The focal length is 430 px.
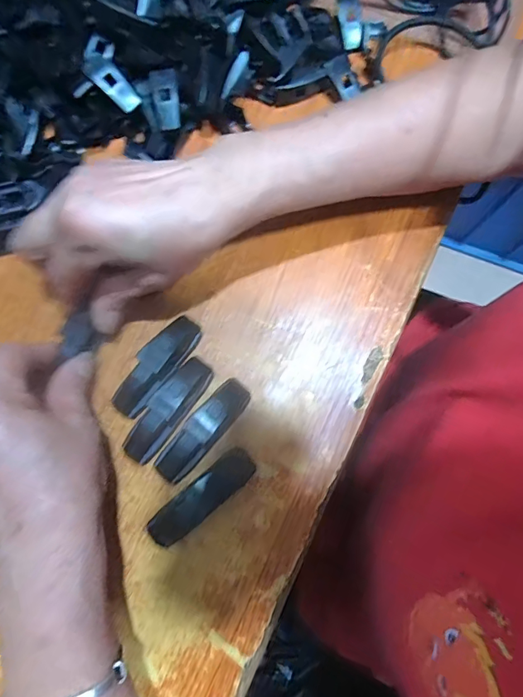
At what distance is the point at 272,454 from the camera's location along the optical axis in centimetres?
27.4

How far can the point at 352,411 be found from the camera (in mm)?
279

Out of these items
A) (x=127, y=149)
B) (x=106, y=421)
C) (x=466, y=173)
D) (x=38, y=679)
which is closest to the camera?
(x=38, y=679)

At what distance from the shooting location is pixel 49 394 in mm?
248

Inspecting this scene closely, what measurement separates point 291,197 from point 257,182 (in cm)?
2.1

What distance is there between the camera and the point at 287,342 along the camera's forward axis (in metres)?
0.288

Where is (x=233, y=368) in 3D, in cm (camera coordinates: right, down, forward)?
(-1.8, 1.4, 28.6)

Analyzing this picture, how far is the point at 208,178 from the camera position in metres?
0.226

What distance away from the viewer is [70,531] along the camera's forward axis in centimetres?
20.1

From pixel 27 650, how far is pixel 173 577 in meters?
0.091

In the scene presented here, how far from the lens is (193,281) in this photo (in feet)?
0.977

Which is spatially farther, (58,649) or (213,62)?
(213,62)

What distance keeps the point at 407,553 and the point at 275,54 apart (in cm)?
34.1

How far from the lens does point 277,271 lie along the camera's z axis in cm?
29.8

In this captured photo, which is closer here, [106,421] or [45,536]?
[45,536]

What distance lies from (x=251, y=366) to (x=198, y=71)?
0.687 ft

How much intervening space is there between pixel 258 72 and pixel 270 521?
319 mm

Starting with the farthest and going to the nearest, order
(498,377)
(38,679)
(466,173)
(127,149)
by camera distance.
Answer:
(127,149) > (466,173) > (498,377) > (38,679)

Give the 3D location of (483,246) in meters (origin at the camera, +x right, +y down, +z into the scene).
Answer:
(0.467, -0.215, 0.907)

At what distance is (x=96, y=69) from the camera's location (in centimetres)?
29.8

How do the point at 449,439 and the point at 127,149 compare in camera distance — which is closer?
the point at 449,439

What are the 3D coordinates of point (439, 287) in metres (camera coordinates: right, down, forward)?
(0.406, -0.140, 0.984)

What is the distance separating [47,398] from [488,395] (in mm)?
245
